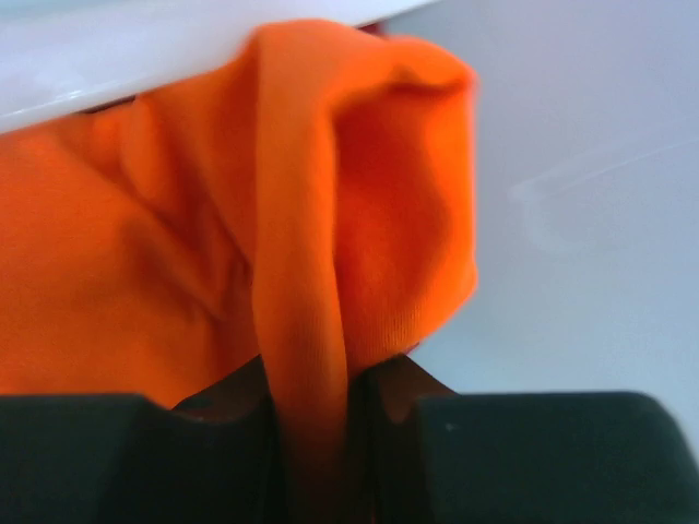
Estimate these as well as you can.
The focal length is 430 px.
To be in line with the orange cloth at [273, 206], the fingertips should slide 1 centimetre left.
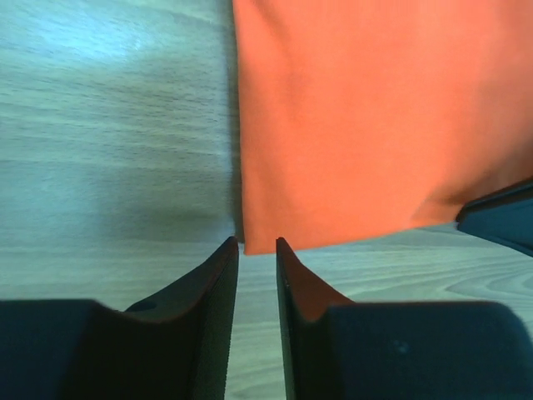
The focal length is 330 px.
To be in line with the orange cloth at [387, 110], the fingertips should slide 7 centimetres right.
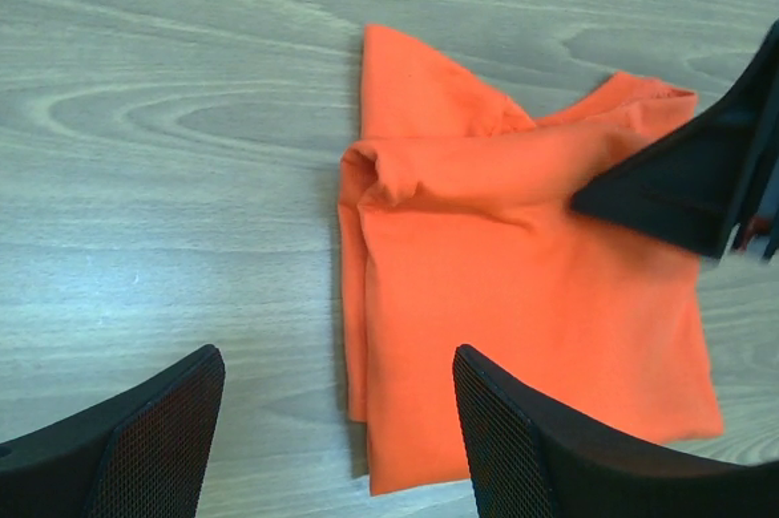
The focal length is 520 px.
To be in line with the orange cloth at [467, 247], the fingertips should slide 6 centimetres right.
